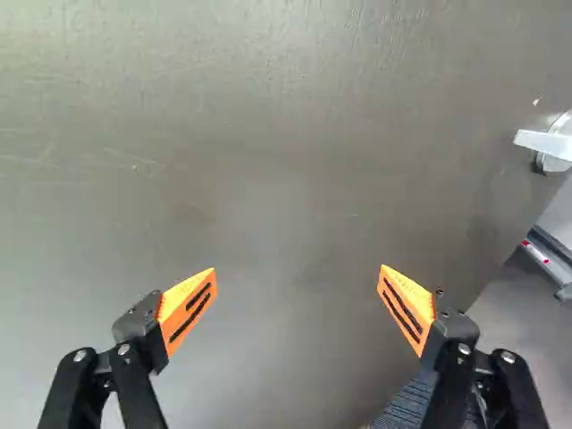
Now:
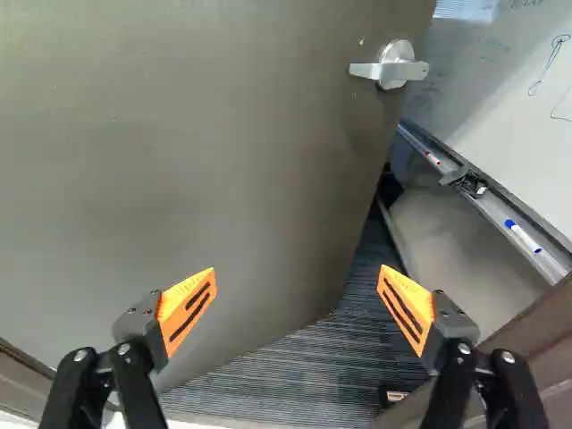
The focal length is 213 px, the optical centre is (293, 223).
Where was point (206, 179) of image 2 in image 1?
[252, 264]
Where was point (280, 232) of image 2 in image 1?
[333, 339]
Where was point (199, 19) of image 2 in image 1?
[311, 24]
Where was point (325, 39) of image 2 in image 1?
[491, 89]
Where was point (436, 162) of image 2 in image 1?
[543, 259]
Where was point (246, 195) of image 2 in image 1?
[302, 289]
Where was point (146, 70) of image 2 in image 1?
[200, 94]
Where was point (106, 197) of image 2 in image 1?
[95, 273]
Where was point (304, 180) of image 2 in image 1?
hidden
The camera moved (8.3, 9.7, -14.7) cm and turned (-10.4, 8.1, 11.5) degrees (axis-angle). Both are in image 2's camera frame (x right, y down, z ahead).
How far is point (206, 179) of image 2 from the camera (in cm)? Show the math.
Same point in image 1: (252, 264)
Lens distortion: small
Without the rotation = (252, 264) rotated by (10.4, -8.1, -11.5) degrees = (226, 236)
Parallax in y = 236 − 179 = 57 px
Pixels from centre = 236 − 223 = 13 px
Depth = (focal length × move down − pixels from centre × move ahead) / parallax = (213 × 9.7 − 13 × (-14.7)) / 57 = (2066.1 − (-191.1)) / 57 = 2257.2 / 57 = 39.6 cm
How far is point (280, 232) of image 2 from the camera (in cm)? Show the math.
Same point in image 1: (333, 339)
Lens distortion: small
Without the rotation = (333, 339) rotated by (10.4, -8.1, -11.5) degrees = (317, 285)
Parallax in y = 285 − 232 = 53 px
Pixels from centre = 285 − 223 = 62 px
Depth = (focal length × move down − pixels from centre × move ahead) / parallax = (213 × 9.7 − 62 × (-14.7)) / 53 = (2066.1 − (-911.4)) / 53 = 2977.5 / 53 = 56.2 cm
